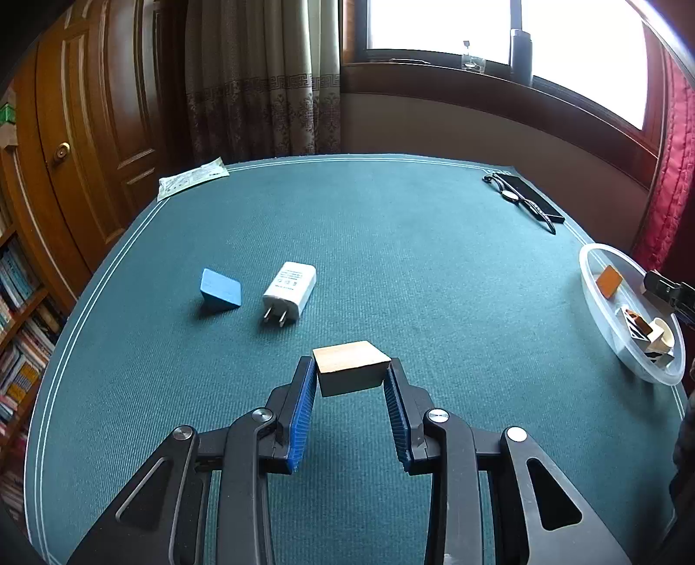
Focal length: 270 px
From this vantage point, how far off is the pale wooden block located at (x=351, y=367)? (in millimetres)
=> 115 millimetres
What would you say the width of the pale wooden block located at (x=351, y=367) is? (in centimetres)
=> 3 centimetres
